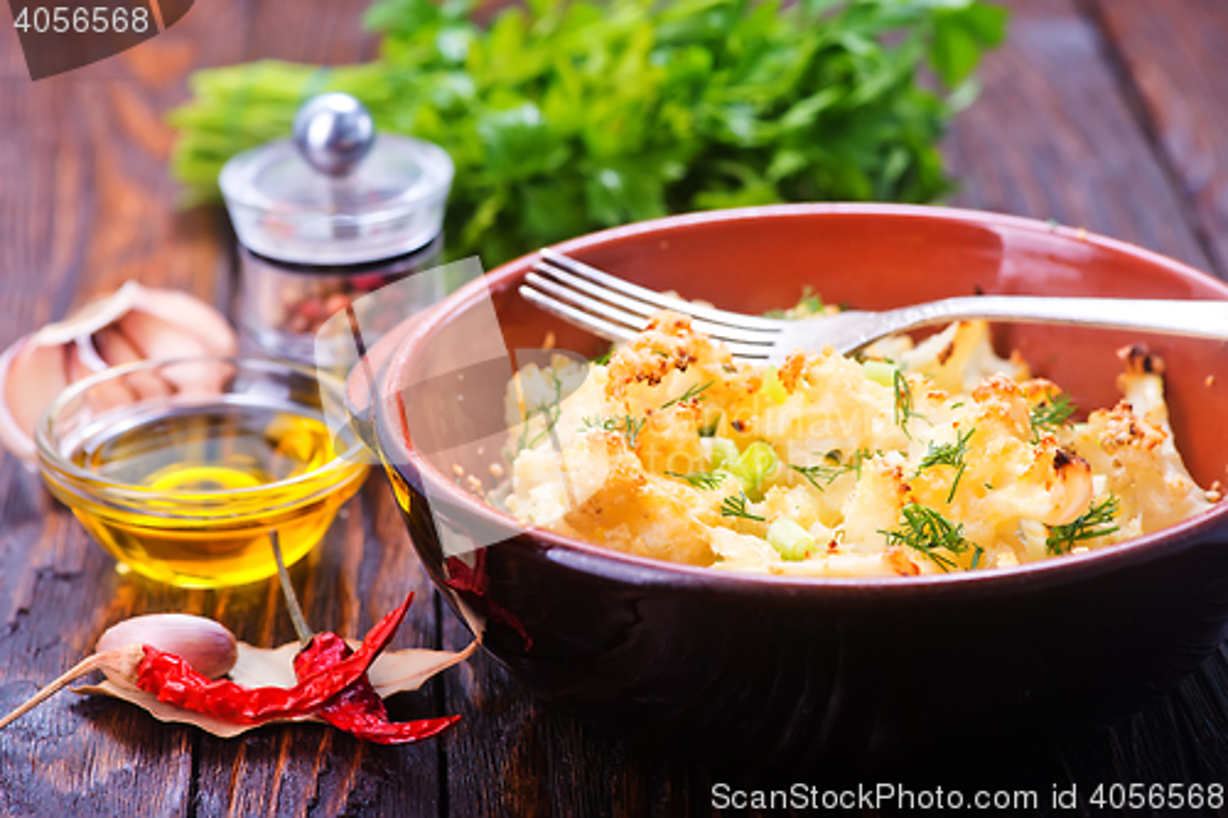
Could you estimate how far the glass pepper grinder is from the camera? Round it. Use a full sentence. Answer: The z-distance from the camera to the glass pepper grinder is 52 cm.
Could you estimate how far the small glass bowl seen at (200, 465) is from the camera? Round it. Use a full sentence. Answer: The z-distance from the camera to the small glass bowl seen at (200, 465) is 45 cm.
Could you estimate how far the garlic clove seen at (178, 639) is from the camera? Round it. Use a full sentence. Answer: The z-distance from the camera to the garlic clove seen at (178, 639) is 39 cm.
